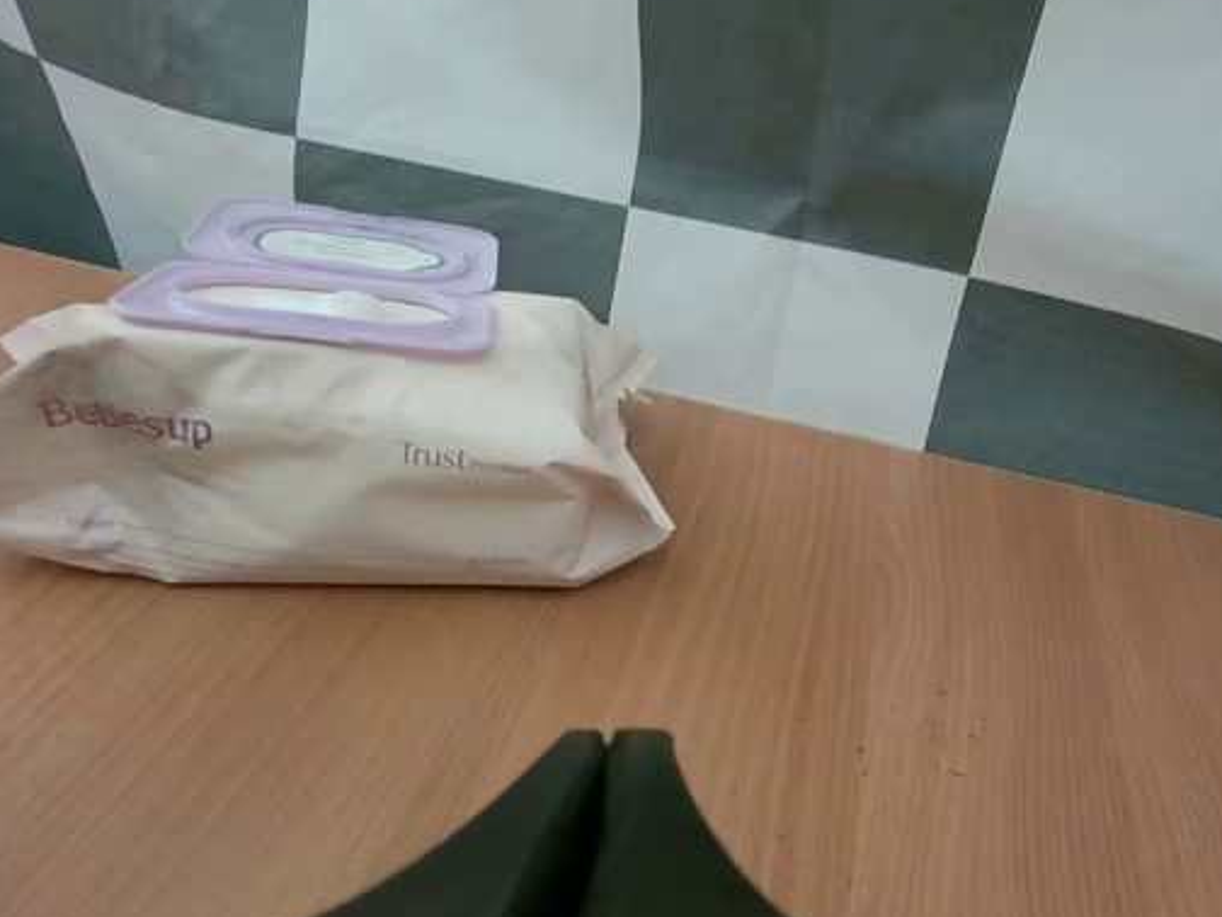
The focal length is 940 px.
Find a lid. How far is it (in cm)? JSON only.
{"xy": [255, 231], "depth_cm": 35.6}
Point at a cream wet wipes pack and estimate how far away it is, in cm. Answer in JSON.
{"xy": [248, 420], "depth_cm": 27.5}
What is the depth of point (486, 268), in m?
0.373
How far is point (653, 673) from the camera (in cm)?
30.2
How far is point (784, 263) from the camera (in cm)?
42.4
